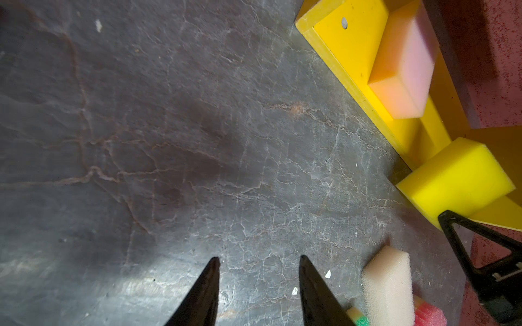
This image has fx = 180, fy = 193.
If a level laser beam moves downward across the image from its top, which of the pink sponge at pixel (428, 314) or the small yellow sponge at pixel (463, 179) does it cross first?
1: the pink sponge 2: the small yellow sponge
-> 2
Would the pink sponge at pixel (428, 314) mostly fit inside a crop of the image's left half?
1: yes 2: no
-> 2
